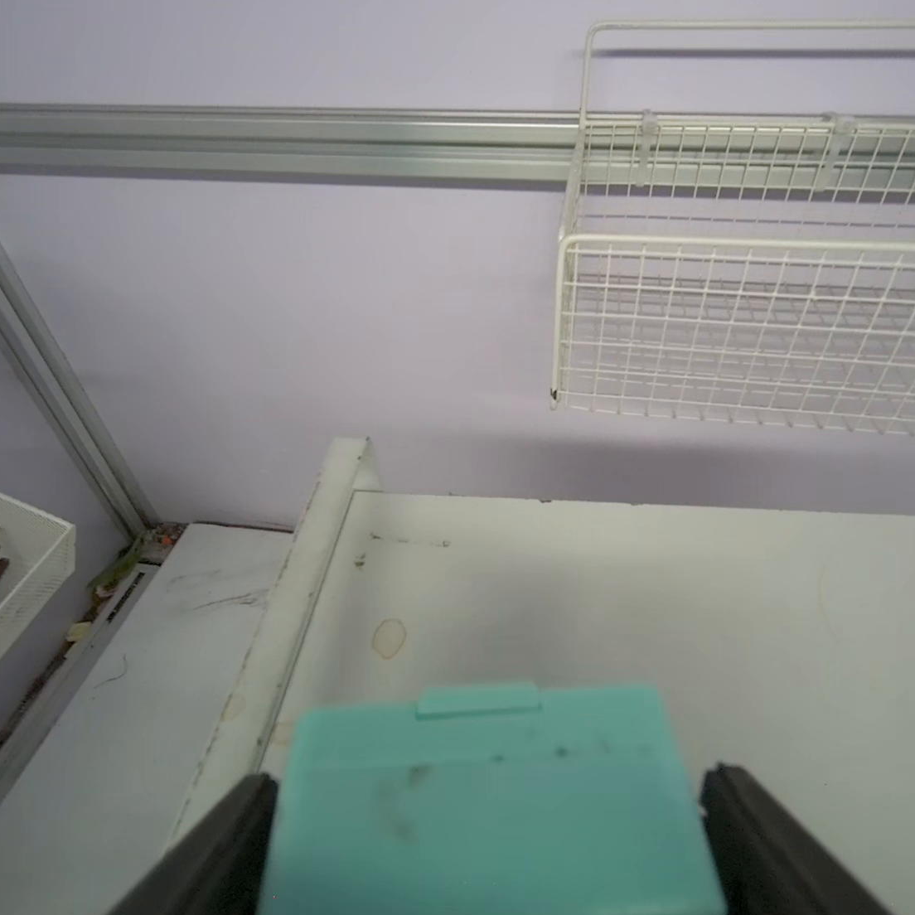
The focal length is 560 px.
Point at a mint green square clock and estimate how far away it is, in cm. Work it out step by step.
Location: (490, 852)
Endpoints: (272, 837), (704, 837)
Apparent span = 704 − 272 = 432 px
True span ≈ 5.7 cm
Depth = focal length × true span ÷ apparent span = 560 × 5.7 ÷ 432 = 7.4 cm
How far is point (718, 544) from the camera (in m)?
0.18
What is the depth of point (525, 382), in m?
0.46
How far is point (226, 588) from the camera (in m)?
0.59
